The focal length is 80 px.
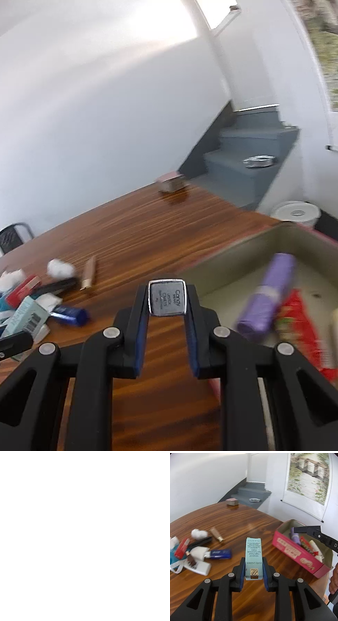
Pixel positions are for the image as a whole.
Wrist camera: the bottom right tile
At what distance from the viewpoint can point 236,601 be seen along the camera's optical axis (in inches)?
5.38

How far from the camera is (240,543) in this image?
28.9cm

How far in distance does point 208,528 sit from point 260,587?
0.35 metres

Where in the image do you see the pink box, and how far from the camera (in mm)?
(295, 552), 224 mm

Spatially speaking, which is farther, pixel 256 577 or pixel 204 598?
pixel 256 577

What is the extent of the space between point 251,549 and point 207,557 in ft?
0.56

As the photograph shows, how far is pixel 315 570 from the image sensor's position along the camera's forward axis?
0.587 ft

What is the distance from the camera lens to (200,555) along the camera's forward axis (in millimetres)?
209

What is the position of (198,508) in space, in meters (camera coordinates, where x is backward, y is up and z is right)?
(-1.420, 0.662, -1.267)

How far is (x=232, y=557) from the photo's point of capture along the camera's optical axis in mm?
236

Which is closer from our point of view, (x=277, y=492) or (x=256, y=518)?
(x=256, y=518)

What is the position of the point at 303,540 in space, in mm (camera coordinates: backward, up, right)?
(-278, -14, 204)

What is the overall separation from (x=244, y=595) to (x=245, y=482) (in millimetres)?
2336

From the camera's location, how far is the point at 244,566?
0.10 meters

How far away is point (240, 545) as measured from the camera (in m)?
0.28

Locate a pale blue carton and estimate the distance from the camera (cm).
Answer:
[253,556], 11.2 cm

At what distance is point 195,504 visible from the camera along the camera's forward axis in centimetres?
130.3

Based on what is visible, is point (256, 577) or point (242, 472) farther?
point (242, 472)

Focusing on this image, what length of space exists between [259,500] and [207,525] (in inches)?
46.83

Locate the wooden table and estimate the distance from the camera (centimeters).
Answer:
(241, 525), 38.2 centimeters
